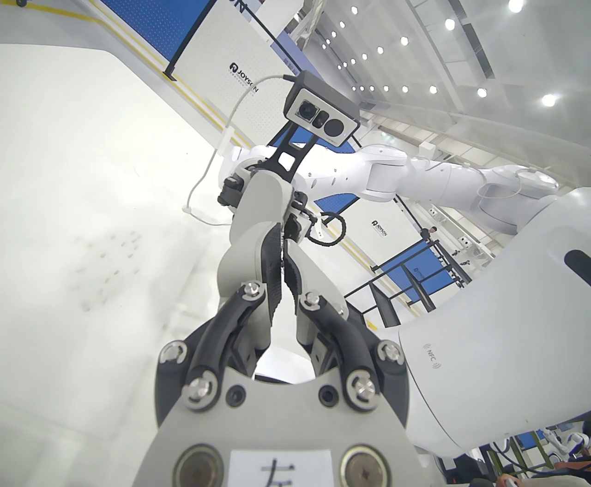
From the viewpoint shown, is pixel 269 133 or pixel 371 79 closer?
pixel 269 133

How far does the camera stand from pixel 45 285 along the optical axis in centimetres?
19.2

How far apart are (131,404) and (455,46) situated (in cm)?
703.7

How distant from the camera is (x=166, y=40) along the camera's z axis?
239.5 cm

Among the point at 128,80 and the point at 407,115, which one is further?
the point at 407,115

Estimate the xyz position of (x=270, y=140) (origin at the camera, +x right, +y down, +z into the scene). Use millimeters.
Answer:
(-244, -1491, 3168)

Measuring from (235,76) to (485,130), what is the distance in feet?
18.957

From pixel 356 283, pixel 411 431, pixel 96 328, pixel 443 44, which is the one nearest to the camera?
pixel 96 328

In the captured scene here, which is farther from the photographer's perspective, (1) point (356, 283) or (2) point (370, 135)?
(2) point (370, 135)

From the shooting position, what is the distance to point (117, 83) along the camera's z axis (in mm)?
468

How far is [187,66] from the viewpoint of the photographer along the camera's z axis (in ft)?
8.557

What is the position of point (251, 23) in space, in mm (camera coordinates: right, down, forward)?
(-429, -2603, 2442)

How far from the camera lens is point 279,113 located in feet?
9.573

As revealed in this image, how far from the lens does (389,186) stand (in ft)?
1.468

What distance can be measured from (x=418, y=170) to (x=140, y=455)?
56.8 centimetres

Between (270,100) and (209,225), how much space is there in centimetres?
299.2

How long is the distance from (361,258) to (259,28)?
4.029m

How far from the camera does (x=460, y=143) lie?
17.812 feet

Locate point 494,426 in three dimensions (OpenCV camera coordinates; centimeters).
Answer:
(30.1, 26.7, 28.3)

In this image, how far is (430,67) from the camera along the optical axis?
504.8 cm

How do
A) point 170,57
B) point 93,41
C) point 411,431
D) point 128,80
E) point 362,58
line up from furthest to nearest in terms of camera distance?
point 362,58
point 170,57
point 93,41
point 128,80
point 411,431

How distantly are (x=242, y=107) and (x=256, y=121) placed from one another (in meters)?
0.255

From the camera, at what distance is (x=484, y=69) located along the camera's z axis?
4.257 metres
